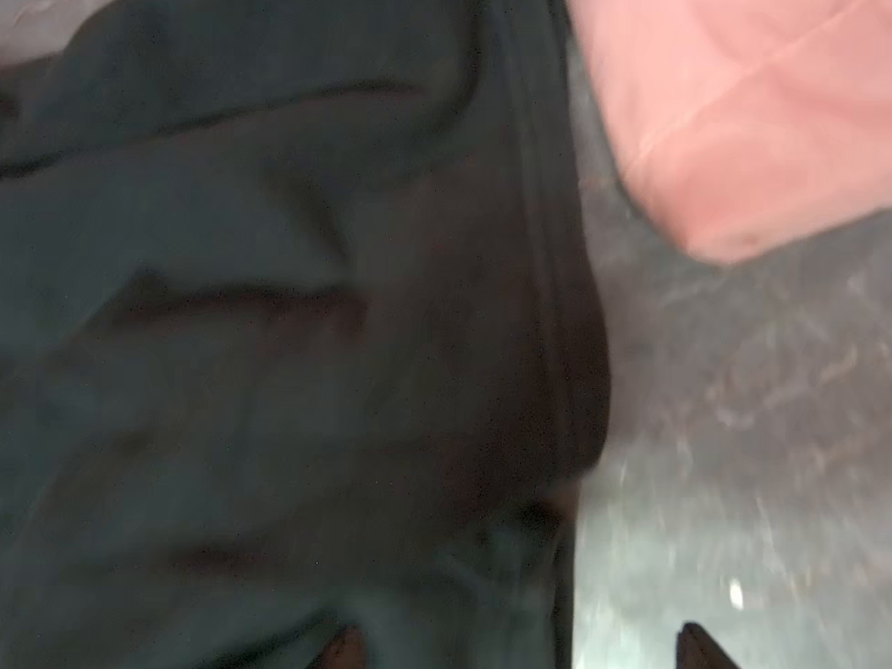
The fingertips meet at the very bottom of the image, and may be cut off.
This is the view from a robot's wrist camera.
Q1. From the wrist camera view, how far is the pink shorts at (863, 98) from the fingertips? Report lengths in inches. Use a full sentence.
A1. The distance from the fingertips to the pink shorts at (863, 98) is 6.0 in.

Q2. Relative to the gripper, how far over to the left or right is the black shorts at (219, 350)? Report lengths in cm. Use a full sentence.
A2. To line the gripper up with the black shorts at (219, 350), it needs to move 8.9 cm to the left.

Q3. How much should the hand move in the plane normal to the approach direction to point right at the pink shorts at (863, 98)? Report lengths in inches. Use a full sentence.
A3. The gripper should go 3.6 in to the right and 3.8 in up.

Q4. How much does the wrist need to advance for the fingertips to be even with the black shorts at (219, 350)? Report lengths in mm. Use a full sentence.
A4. The forward offset of the black shorts at (219, 350) from the gripper's fingertips along the gripper's axis is 73 mm.

